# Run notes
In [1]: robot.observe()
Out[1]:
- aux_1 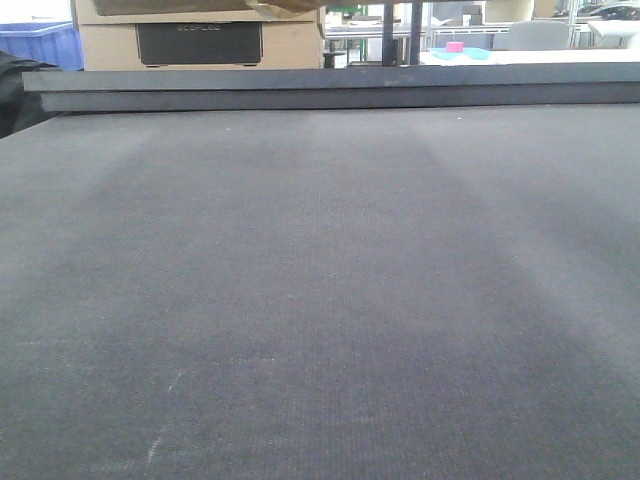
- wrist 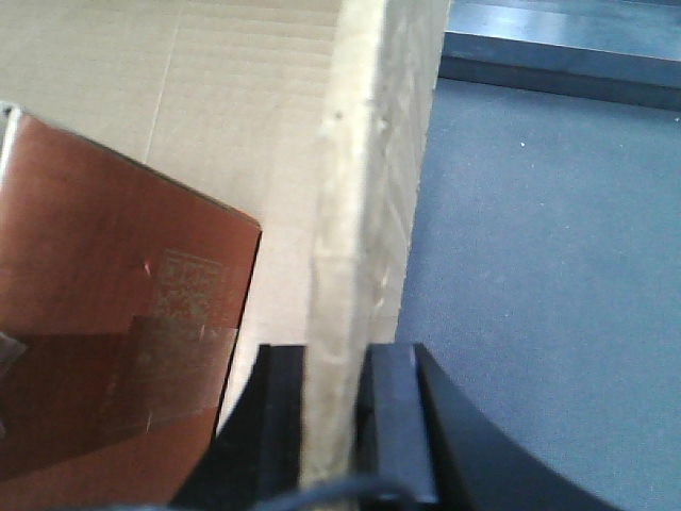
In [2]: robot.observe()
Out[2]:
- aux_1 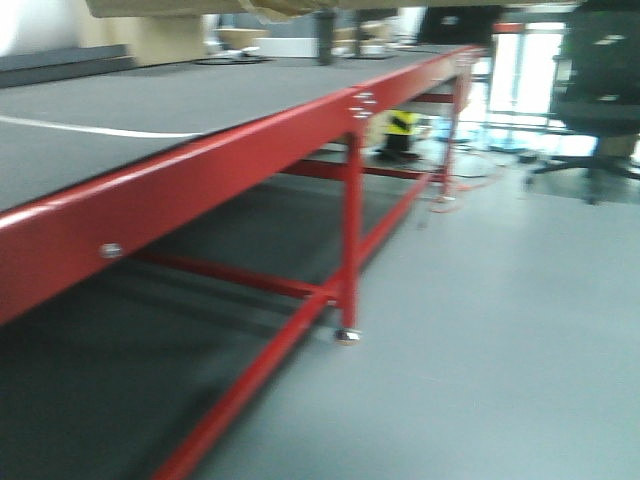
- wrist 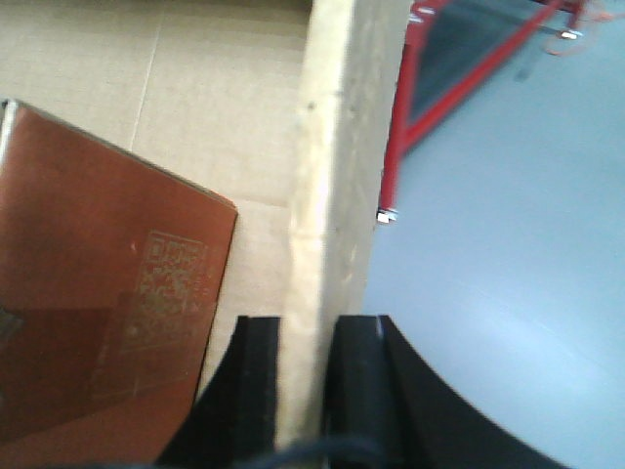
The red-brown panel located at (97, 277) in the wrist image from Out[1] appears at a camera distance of 15.0 centimeters.
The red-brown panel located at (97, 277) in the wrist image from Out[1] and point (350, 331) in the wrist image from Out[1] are 9.8 centimeters apart.
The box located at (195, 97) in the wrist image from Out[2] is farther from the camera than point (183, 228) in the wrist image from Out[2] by 5.7 centimeters.
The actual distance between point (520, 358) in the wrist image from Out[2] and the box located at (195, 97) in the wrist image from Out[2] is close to 101.3 centimeters.
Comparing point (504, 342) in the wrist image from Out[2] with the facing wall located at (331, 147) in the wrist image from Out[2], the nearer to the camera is the facing wall located at (331, 147) in the wrist image from Out[2].
